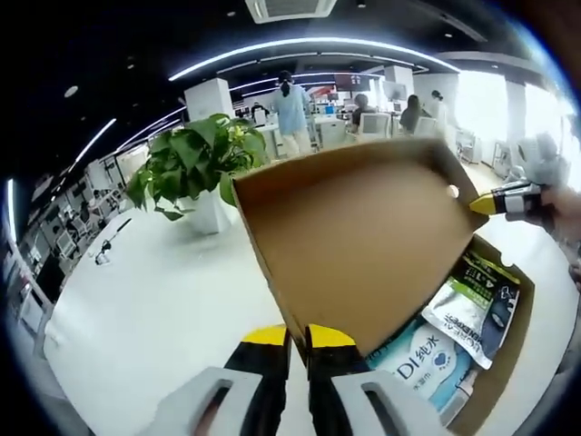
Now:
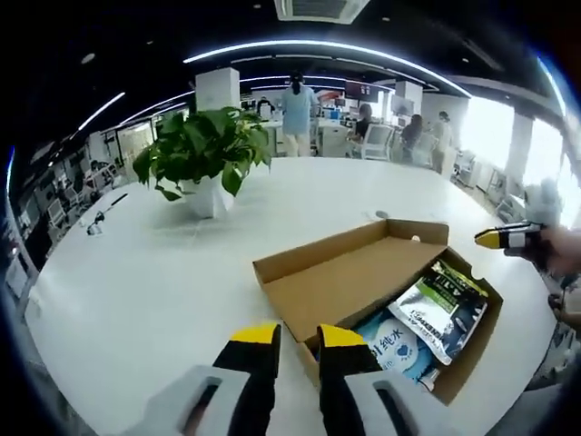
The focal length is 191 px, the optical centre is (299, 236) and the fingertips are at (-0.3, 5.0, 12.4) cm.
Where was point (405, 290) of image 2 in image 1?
[437, 290]
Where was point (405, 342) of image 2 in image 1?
[442, 350]
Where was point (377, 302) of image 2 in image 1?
[411, 309]
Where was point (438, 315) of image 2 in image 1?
[473, 314]
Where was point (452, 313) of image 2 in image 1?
[488, 310]
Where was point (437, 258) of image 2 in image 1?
[466, 250]
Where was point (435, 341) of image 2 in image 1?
[474, 344]
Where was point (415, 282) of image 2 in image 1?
[446, 279]
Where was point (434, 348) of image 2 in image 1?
[473, 352]
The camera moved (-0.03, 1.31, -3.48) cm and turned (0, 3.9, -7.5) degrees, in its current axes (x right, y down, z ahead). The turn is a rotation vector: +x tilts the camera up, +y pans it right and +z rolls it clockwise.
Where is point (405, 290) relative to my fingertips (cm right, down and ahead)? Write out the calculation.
In image 1: (437, 290)
Lens distortion: too large to triangulate
Depth by eye ≈ 23.3 cm
Right of the camera ≈ 14.9 cm
Down from the camera ≈ 7.5 cm
From the fingertips = (right, down, depth) - fingertips = (14.9, 7.5, 23.3) - (-0.3, 5.0, 12.4) = (15.2, 2.5, 10.9) cm
Would closing now pinch that exact spot? no
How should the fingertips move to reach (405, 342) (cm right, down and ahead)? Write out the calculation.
In image 1: (442, 350)
Lens distortion: too large to triangulate
Depth by eye ≈ 18.4 cm
Right of the camera ≈ 13.1 cm
Down from the camera ≈ 13.2 cm
From the fingertips = (right, down, depth) - fingertips = (13.1, 13.2, 18.4) - (-0.3, 5.0, 12.4) = (13.4, 8.2, 6.0) cm
Would closing now pinch that exact spot? no
